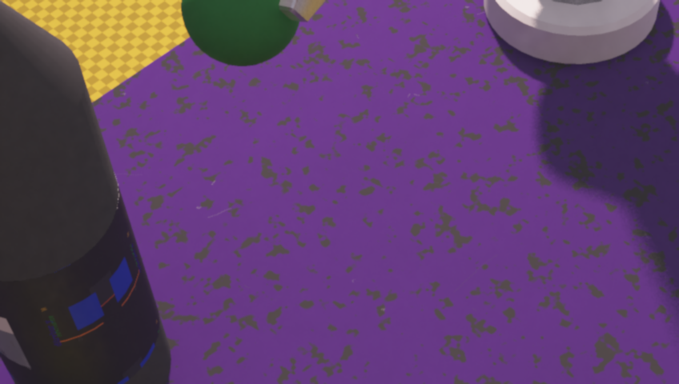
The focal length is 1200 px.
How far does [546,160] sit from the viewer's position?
775 mm

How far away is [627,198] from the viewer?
0.753m

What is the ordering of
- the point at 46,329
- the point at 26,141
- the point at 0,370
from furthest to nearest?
the point at 0,370 > the point at 46,329 > the point at 26,141

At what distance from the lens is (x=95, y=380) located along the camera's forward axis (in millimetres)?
628

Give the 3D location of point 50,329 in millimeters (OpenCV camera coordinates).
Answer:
(-141, 67, 582)

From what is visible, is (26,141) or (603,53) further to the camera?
(603,53)

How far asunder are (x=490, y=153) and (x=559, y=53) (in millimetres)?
93

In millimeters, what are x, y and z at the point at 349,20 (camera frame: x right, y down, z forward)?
(7, -124, 865)

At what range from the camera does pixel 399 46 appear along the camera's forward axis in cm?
84.7

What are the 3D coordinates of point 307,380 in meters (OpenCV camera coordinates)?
(-0.018, 0.108, 0.685)

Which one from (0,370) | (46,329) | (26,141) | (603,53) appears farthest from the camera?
(603,53)

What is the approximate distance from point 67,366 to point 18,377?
0.131ft

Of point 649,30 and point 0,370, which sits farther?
point 649,30

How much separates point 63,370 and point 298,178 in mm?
224

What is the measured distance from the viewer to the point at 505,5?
2.687 ft

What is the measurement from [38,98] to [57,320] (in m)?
0.133

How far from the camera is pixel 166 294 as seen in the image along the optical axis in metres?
0.726

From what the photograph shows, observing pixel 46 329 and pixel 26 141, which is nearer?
pixel 26 141

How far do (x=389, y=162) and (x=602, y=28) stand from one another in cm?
17.0

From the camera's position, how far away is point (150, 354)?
2.149 ft

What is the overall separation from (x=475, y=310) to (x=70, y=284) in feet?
0.834

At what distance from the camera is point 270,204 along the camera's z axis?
765mm

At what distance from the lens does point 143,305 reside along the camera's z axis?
2.065 ft
